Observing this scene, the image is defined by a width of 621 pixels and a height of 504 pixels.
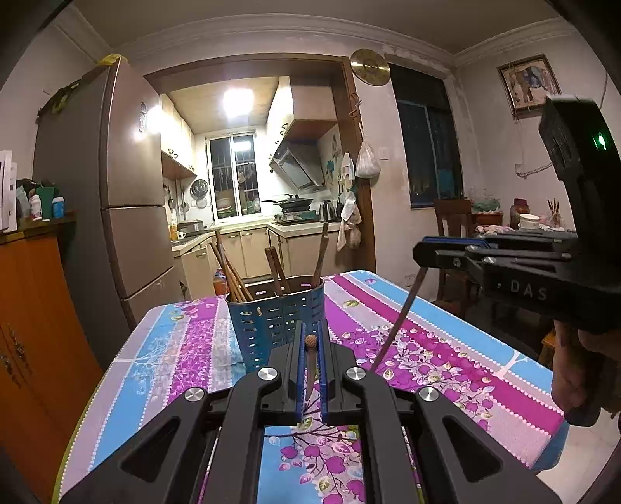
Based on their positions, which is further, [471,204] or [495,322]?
[471,204]

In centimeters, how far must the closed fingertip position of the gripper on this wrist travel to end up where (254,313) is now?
20.8

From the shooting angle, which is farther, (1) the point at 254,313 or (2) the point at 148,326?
(2) the point at 148,326

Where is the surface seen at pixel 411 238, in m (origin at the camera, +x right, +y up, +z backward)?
(0.800, 0.199, -1.743)

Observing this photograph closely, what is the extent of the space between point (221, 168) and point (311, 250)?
8.032ft

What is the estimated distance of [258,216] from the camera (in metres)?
3.580

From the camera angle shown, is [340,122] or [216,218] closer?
[340,122]

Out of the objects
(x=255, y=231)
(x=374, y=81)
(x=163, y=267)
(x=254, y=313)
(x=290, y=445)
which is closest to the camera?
(x=290, y=445)

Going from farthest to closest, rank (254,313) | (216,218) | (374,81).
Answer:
(216,218), (374,81), (254,313)

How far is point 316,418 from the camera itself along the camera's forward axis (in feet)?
0.873

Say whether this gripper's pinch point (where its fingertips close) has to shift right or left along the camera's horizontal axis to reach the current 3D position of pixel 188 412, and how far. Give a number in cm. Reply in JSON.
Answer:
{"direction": "left", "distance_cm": 3.8}

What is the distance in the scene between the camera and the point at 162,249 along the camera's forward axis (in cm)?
106.8

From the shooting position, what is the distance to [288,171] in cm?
276.8

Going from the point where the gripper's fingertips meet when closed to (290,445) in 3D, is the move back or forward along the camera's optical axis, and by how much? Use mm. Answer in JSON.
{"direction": "forward", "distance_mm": 95}

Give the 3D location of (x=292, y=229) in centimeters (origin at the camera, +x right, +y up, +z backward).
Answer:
(-13.9, 27.8, -190.3)

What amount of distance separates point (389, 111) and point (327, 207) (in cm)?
101.2

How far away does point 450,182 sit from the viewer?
1895 mm

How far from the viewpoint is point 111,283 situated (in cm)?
67.7

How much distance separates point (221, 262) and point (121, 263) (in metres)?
0.653

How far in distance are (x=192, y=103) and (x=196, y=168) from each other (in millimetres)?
1187

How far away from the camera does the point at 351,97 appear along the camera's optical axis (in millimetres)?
1381

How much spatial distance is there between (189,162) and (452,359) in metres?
3.261

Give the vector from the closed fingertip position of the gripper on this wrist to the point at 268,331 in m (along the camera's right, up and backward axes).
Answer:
(-0.059, -0.063, -0.203)

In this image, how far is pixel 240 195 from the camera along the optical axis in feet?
11.583

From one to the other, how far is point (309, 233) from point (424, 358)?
1.514m

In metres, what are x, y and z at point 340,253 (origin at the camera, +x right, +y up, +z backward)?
(0.245, 0.086, -1.903)

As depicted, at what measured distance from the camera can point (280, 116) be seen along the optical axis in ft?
6.716
